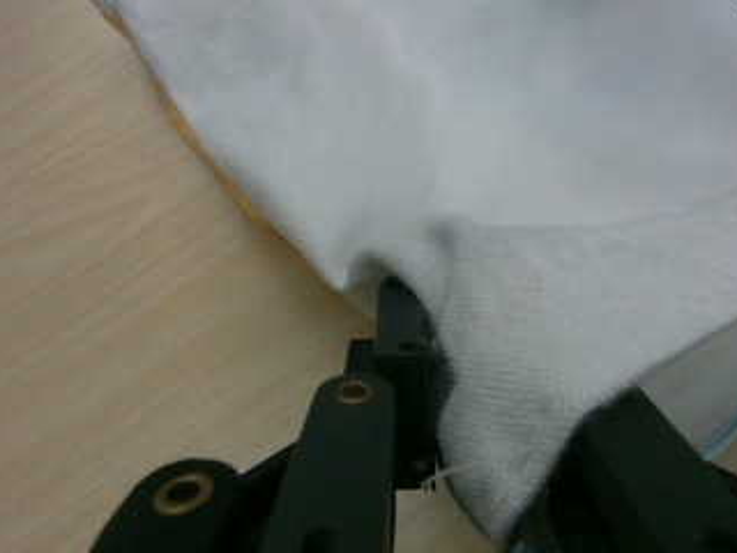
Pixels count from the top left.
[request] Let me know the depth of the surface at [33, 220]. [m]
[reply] 0.217
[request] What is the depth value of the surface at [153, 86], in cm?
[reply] 24.8
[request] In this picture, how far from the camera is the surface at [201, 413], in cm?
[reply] 15.8
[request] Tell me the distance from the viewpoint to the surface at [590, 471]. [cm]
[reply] 5.9
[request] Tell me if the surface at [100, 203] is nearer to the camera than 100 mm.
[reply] No
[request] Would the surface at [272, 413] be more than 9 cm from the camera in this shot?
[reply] Yes
